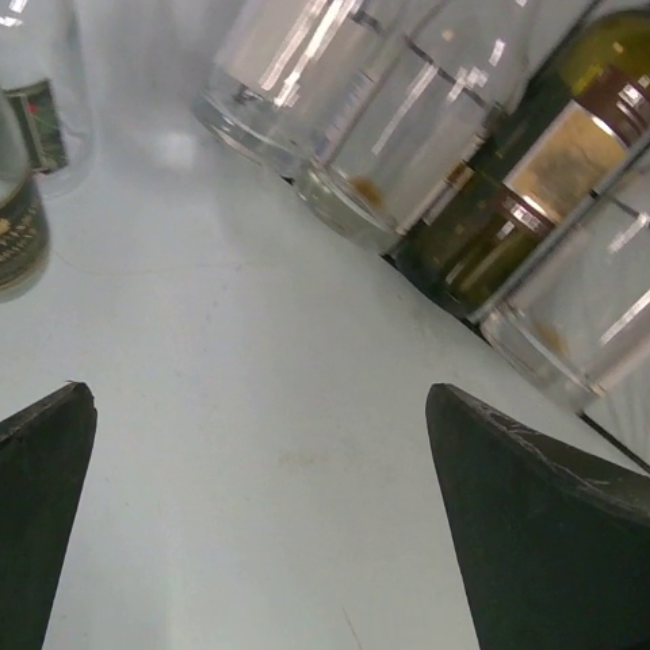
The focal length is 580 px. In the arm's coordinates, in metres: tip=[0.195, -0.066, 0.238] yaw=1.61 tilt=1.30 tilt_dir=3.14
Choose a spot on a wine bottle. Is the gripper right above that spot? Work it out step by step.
Wine bottle: at (600, 95)
Going straight down, the gripper lands at: (198, 502)
Offset right in the image ≈ 0.210 m
Offset up in the image ≈ 0.210 m
Image right, in the arm's axes = (cos(yaw), sin(yaw)) = (cos(1.61), sin(1.61)) = (-0.039, 0.999)
Image up, in the arm's axes = (-sin(yaw), cos(yaw)) = (-0.999, -0.039)
Move = offset right · image right + offset up · image up = 0.210 · (-0.039, 0.999) + 0.210 · (-0.999, -0.039) = (-0.218, 0.202) m
Target = tip + move = (0.195, -0.066) + (-0.218, 0.202) = (-0.023, 0.136) m
Length of the move = √((-0.218)² + 0.202²) = 0.297 m
Lined up (within 0.02 m)? 0.297 ≥ 0.02, so no
